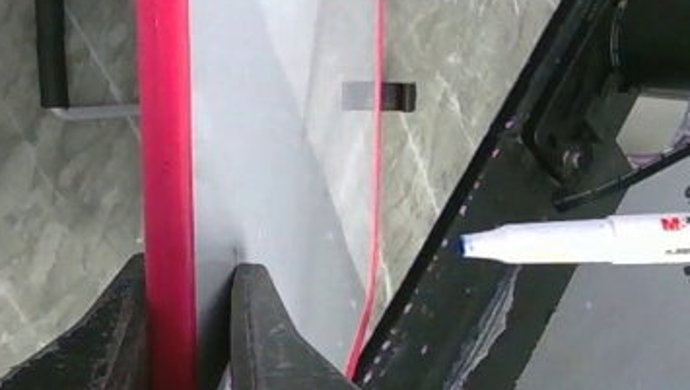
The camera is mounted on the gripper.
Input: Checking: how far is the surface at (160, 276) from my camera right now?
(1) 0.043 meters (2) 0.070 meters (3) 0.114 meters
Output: (3)
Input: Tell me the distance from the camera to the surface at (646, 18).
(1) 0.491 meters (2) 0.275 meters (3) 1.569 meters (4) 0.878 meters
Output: (1)
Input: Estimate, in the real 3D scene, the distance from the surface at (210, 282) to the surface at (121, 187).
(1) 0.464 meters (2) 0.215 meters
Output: (2)
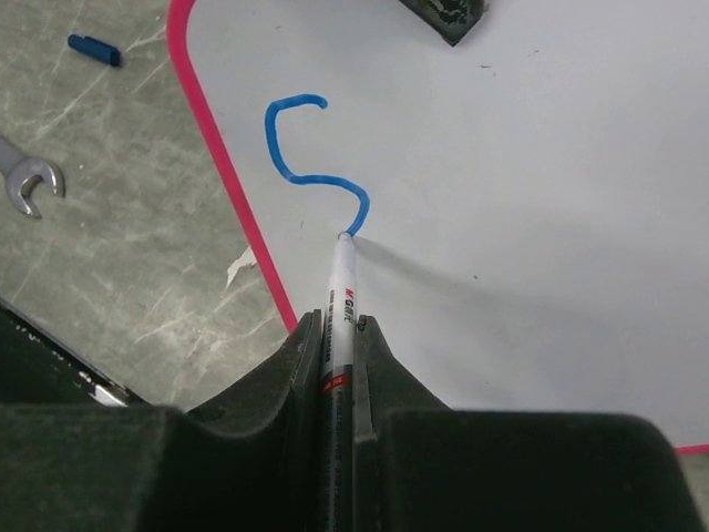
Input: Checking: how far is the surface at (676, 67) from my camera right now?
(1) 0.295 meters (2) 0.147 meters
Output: (2)
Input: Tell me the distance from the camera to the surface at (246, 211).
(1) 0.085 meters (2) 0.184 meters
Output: (2)
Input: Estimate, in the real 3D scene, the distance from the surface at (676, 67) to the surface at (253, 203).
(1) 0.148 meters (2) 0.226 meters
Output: (1)
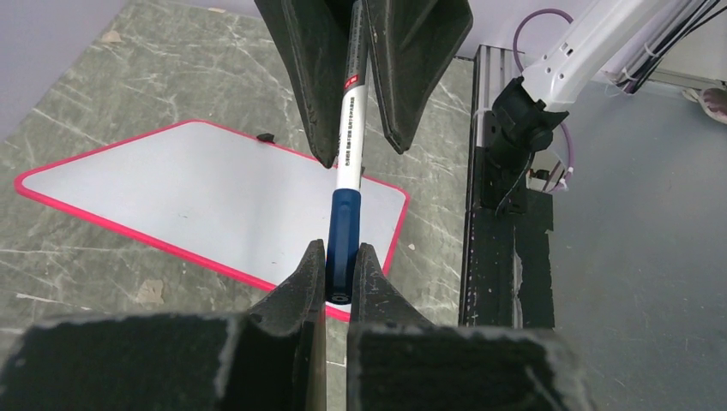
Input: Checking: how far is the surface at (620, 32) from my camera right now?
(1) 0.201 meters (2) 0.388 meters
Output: (2)
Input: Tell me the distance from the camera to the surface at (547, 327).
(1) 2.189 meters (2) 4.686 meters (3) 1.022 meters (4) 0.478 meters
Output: (4)
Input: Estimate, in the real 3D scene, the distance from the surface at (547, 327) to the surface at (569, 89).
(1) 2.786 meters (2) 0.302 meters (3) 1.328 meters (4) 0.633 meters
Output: (2)
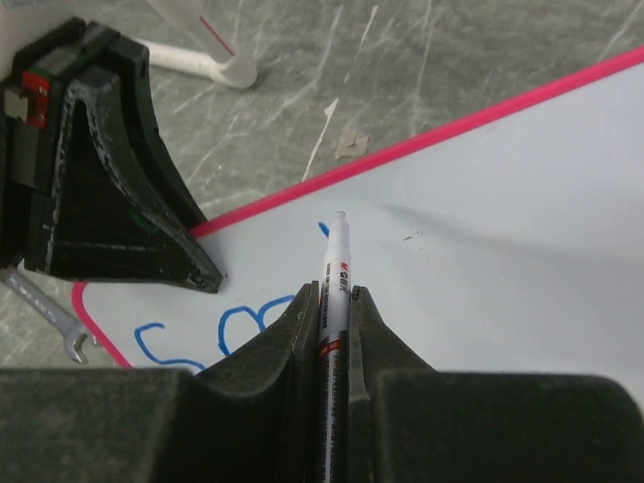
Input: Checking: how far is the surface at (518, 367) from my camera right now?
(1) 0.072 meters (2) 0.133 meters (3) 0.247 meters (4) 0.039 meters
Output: (3)
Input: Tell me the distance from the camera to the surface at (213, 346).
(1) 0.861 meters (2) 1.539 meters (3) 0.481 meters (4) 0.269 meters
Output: (4)
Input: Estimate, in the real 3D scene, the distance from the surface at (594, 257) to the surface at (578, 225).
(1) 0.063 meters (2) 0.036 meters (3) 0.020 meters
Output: (3)
